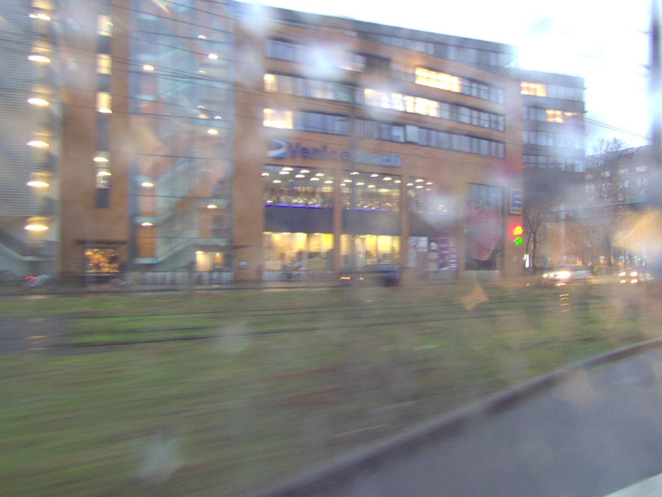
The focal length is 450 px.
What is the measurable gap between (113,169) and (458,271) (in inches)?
1410

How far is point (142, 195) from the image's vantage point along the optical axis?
39.2 m

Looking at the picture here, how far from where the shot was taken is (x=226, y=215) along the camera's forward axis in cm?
3755

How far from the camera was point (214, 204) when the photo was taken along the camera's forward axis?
122ft

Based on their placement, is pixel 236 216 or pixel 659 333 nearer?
pixel 659 333

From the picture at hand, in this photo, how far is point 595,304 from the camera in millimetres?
15634

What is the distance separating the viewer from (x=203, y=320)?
1176 centimetres

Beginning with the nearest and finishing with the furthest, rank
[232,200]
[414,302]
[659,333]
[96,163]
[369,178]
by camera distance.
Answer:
[369,178]
[659,333]
[414,302]
[232,200]
[96,163]

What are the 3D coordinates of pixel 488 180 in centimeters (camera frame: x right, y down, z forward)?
(1842, -765, 5264)

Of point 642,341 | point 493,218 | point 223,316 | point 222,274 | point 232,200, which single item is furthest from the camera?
point 493,218

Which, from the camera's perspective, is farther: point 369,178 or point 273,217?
point 273,217

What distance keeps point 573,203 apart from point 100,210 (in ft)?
145

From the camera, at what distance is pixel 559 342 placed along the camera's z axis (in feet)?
23.5

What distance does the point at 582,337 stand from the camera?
7.69 metres

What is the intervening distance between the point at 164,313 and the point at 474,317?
29.1ft

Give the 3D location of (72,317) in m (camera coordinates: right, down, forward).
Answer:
(-6.97, 1.77, 12.28)

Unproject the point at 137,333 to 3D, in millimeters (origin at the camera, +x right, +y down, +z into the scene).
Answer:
(-4143, 1752, 9763)

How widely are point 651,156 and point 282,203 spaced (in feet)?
114

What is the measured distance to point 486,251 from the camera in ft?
173

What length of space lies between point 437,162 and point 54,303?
41.1m

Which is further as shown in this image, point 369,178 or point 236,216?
point 236,216

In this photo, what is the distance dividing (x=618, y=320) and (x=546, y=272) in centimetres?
1939

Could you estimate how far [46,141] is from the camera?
35233 mm
